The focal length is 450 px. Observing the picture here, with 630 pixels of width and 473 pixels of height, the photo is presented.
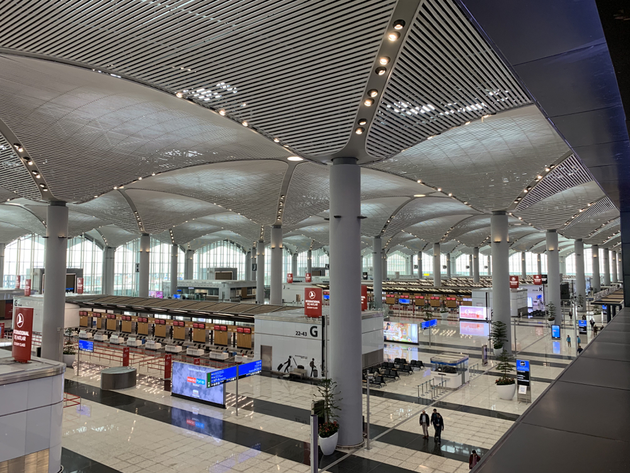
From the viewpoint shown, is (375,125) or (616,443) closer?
(616,443)

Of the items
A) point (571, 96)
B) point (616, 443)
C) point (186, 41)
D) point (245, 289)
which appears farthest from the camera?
point (245, 289)

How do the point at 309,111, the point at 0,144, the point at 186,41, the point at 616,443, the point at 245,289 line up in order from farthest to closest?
the point at 245,289
the point at 0,144
the point at 309,111
the point at 186,41
the point at 616,443

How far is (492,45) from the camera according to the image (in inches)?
117

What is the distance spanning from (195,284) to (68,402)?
146 ft

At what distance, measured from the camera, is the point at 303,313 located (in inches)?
898

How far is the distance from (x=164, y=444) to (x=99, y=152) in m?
12.7

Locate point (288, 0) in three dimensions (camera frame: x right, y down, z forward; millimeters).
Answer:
(-449, -3954, 7500)

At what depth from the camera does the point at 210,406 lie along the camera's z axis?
51.5ft

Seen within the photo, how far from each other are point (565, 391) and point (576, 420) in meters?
0.87

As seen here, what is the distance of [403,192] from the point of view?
3158 cm

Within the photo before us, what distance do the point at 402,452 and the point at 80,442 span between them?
8.66m

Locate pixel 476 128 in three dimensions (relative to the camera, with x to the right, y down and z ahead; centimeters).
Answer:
(630, -419, 1745)

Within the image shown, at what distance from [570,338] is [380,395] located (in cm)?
1735

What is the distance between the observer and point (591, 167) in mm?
6617

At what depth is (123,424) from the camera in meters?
13.7

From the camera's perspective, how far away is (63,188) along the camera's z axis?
21.2 metres

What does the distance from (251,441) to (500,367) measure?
1011cm

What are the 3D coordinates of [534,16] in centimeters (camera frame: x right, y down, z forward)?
(120, -120, 244)

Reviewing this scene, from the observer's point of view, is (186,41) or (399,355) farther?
(399,355)

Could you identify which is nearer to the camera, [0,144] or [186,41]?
[186,41]

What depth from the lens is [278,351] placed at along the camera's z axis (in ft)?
68.7

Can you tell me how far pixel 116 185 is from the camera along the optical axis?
22766 millimetres
